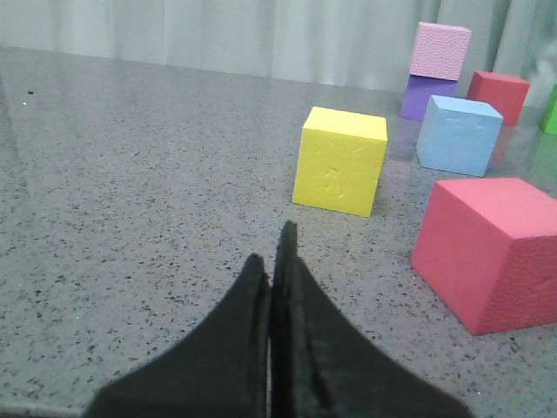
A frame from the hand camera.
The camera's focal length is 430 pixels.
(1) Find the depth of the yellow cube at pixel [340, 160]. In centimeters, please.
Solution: 30.6
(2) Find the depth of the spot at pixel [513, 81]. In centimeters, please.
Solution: 58.7
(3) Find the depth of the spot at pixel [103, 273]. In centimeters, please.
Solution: 23.2
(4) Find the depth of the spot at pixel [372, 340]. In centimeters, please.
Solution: 20.8
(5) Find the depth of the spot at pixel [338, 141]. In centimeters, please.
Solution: 30.1
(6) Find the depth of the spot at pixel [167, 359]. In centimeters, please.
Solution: 6.7
